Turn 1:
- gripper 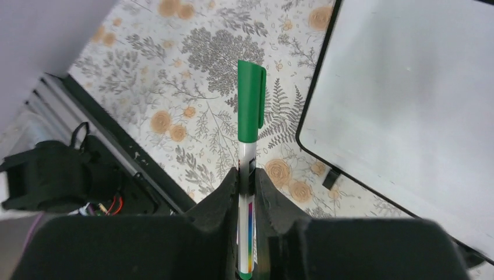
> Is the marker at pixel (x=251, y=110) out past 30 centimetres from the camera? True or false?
false
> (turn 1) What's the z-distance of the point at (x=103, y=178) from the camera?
38.0 centimetres
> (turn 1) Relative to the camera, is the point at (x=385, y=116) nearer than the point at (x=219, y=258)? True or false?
false
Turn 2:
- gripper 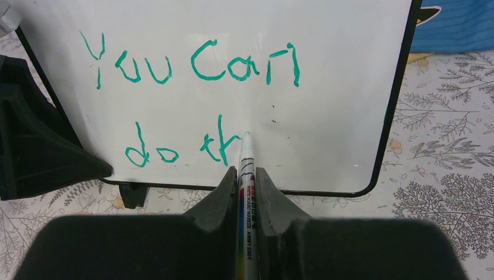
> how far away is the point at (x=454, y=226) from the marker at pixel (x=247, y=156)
22.0 centimetres
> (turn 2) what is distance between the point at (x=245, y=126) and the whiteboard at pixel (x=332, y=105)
7.6 centimetres
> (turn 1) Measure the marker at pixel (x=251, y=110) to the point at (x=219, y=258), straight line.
8.2 centimetres
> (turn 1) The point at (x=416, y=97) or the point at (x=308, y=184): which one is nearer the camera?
the point at (x=416, y=97)
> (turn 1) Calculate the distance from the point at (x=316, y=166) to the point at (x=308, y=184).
2.5 centimetres
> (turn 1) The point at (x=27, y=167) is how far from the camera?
29.4 centimetres
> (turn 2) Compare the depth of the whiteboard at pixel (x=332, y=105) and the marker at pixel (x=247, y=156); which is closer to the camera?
the marker
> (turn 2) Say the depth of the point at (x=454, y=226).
23.6 centimetres
